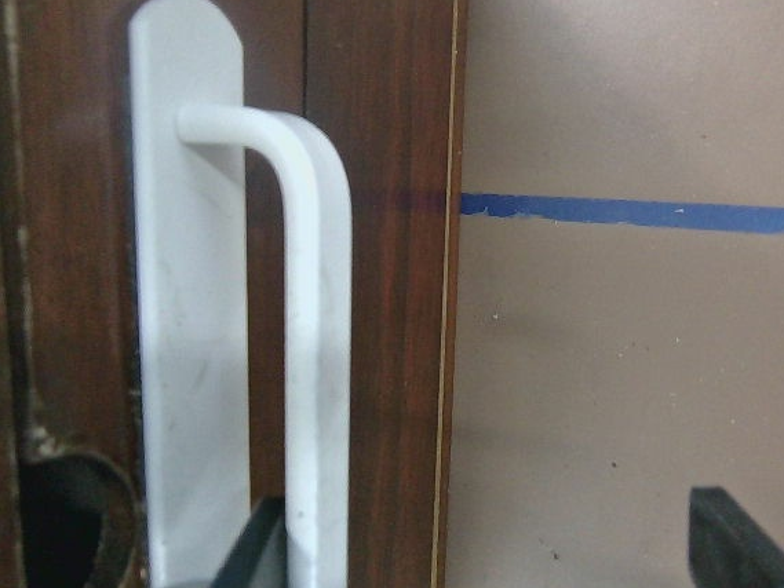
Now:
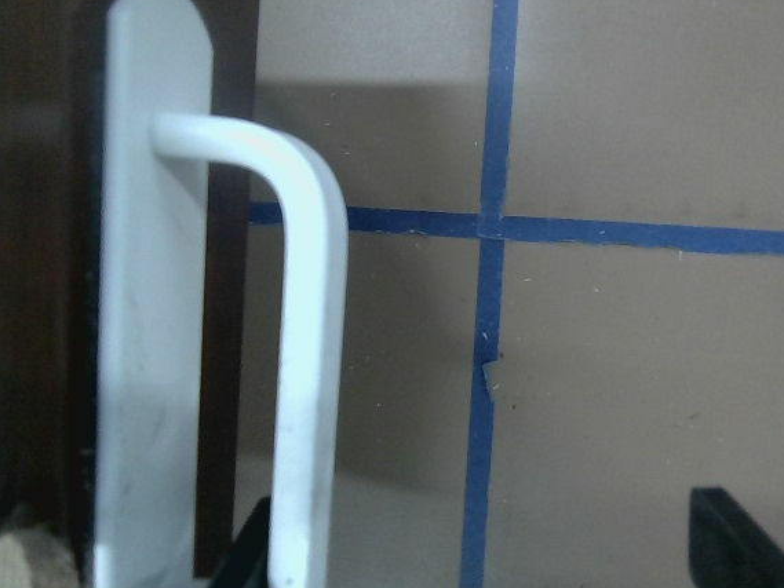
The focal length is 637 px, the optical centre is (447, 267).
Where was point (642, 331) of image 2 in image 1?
out of view
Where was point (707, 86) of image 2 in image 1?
out of view
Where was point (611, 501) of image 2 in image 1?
out of view
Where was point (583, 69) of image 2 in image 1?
out of view
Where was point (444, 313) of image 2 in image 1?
out of view
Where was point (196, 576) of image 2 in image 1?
moved
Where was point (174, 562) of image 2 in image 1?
moved
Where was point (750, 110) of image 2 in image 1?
out of view
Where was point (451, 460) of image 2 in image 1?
out of view
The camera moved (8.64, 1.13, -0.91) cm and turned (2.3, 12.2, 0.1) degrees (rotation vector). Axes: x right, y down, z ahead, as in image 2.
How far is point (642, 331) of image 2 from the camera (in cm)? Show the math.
Same point in image 1: out of view, so can't triangulate
Depth by eye ~ 24.9 cm
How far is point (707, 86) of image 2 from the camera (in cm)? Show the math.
Same point in image 1: out of view, so can't triangulate
Depth by eye ~ 23.7 cm
